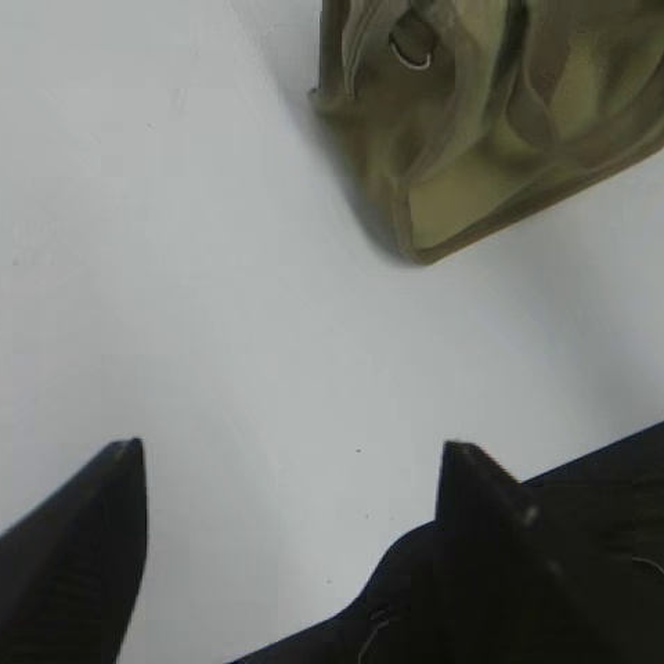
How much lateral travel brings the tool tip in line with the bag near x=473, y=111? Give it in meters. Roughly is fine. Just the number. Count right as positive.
+0.09
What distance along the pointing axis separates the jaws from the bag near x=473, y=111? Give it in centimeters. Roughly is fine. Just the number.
24
